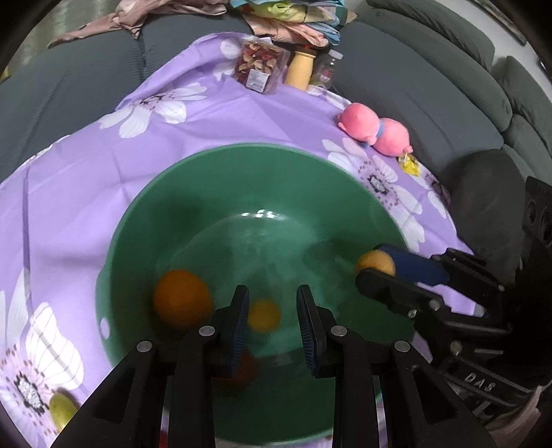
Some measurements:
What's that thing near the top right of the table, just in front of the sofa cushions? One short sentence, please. It is a pink, rounded object that looks like a small toy.
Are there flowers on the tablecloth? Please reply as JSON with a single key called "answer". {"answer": "yes"}
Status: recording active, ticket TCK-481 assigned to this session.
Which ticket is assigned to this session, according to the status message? Ticket TCK-481
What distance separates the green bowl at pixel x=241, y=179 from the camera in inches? 7.0
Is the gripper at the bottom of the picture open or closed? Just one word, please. Open
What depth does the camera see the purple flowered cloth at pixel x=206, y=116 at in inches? 11.1
